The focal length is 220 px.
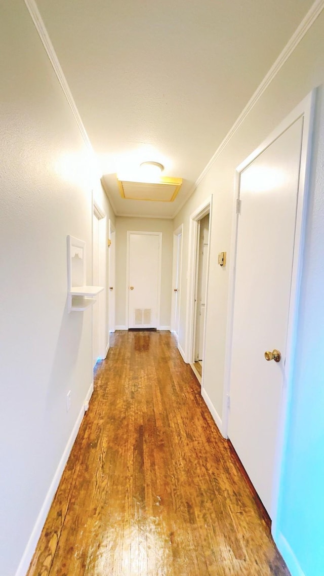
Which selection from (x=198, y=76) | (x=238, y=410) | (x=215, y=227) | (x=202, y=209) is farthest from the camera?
(x=202, y=209)

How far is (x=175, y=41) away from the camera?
103cm

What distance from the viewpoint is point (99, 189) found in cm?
254

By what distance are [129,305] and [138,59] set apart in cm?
374

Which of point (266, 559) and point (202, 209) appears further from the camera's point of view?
point (202, 209)

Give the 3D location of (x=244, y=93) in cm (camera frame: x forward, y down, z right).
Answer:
(131, -115, 49)

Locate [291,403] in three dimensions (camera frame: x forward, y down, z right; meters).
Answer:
(0.99, 0.52, 0.59)

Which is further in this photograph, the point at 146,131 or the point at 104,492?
the point at 146,131

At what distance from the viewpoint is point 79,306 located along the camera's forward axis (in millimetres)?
1541

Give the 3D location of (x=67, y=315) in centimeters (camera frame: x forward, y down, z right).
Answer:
(146, 18, -63)

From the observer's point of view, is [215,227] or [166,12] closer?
[166,12]

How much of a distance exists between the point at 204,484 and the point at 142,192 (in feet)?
9.57

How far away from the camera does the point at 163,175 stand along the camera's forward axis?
2490mm

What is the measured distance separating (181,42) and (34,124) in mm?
785

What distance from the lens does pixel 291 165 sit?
3.30 feet

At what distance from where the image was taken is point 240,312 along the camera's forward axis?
59.4 inches

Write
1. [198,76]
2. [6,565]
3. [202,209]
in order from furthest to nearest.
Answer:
[202,209] → [198,76] → [6,565]

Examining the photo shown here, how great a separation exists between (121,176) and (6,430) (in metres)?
2.40

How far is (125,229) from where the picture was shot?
4.30 m

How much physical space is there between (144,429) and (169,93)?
2399mm

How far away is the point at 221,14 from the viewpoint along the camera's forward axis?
913 mm

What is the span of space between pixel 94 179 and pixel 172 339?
2922 millimetres

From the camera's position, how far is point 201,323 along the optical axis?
3158 mm
